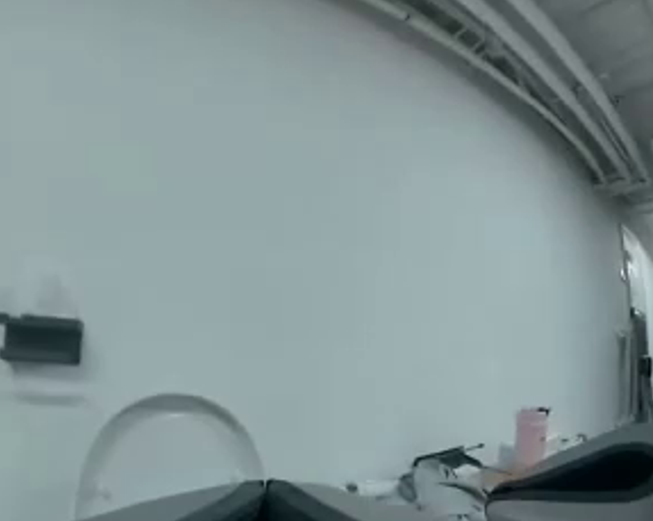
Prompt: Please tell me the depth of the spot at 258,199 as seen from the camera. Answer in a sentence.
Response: The distance from the camera to the spot at 258,199 is 0.931 m.

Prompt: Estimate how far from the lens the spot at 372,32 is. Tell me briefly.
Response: The spot at 372,32 sits 1.445 m from the camera.

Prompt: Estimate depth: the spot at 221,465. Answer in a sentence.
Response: Looking through the camera, the spot at 221,465 is about 0.544 m away.

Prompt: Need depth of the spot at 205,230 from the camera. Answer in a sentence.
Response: The camera's distance to the spot at 205,230 comes out to 0.826 m.

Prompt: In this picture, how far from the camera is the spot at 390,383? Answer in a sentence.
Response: From the viewpoint of this photo, the spot at 390,383 is 1.047 m away.

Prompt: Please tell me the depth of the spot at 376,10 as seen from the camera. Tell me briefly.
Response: The depth of the spot at 376,10 is 1.533 m.

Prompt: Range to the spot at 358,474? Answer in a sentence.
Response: The spot at 358,474 lies at roughly 0.912 m from the camera.

